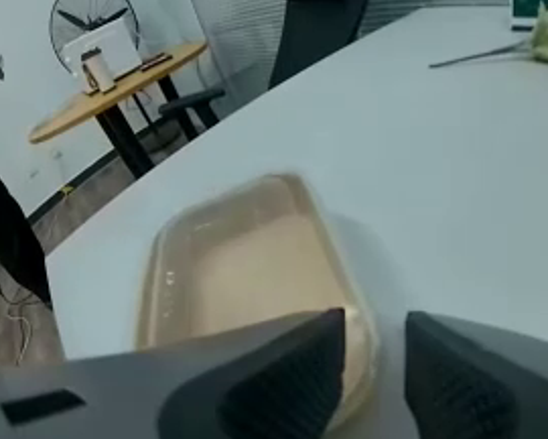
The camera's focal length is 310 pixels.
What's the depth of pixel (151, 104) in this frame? About 106.9 inches from the camera.
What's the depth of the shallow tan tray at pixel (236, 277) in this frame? About 8.9 inches from the camera.
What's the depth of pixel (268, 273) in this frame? About 8.5 inches from the camera.
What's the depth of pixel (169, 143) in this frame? About 100.4 inches from the camera.
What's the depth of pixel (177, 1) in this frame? About 65.2 inches from the camera.
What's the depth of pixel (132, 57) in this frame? About 54.0 inches from the camera.
